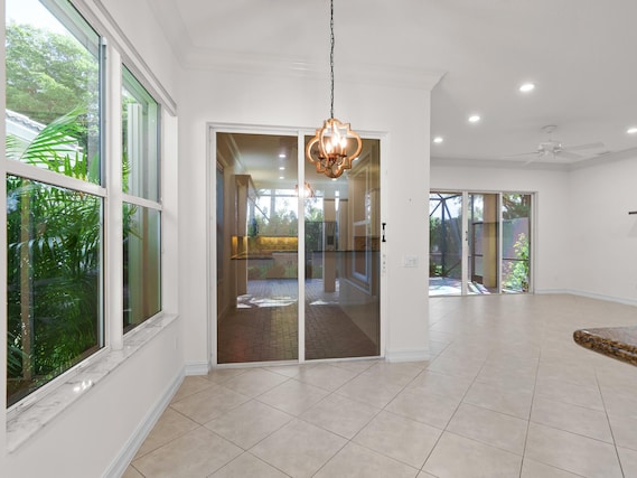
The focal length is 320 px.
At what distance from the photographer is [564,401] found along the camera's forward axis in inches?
94.7

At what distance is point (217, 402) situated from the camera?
250 cm

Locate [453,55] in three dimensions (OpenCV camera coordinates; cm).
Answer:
(127, -171, 292)

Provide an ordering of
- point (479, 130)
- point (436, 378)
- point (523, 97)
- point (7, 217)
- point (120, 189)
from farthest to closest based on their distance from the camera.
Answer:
point (479, 130), point (523, 97), point (436, 378), point (120, 189), point (7, 217)

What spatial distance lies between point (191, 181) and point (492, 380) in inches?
129

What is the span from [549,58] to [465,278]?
16.1ft

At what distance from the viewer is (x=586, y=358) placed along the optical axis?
10.7 feet

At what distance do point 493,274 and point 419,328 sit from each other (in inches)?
192

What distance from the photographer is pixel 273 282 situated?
10.6ft

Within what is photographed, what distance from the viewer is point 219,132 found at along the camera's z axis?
3.15 m

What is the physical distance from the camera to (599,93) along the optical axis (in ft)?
12.0

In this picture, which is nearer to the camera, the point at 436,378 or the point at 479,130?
the point at 436,378

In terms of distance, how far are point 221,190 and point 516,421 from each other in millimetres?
3087

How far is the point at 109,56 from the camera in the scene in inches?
75.3

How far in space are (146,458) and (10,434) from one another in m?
0.97

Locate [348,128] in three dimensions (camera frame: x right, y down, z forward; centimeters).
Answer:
(24, -85, 243)

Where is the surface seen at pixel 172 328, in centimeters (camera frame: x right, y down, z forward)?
(-120, 75, 272)

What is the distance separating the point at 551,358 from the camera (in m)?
3.28

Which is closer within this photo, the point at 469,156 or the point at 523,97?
the point at 523,97

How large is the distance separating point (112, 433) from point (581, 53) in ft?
15.1

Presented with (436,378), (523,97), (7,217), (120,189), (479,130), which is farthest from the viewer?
(479,130)

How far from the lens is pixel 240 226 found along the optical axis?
3.21m

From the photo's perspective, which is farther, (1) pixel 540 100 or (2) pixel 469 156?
(2) pixel 469 156
